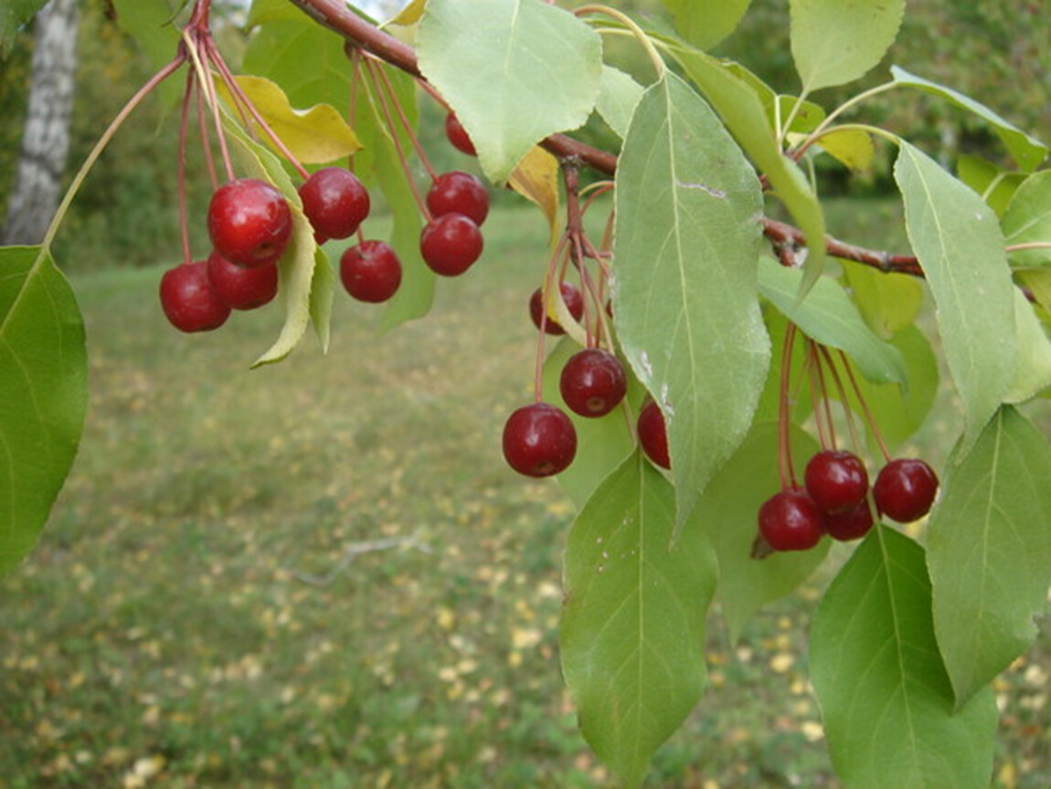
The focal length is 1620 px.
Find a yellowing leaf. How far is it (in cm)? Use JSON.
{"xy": [296, 123], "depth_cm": 25.6}
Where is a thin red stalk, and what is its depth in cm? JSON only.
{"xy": [183, 173], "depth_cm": 27.6}
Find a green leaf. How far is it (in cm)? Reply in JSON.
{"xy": [689, 278], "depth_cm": 21.9}
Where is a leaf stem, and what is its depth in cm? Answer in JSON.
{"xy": [105, 143], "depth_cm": 25.0}
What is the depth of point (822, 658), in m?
0.281
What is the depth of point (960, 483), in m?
0.259
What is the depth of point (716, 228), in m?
0.221
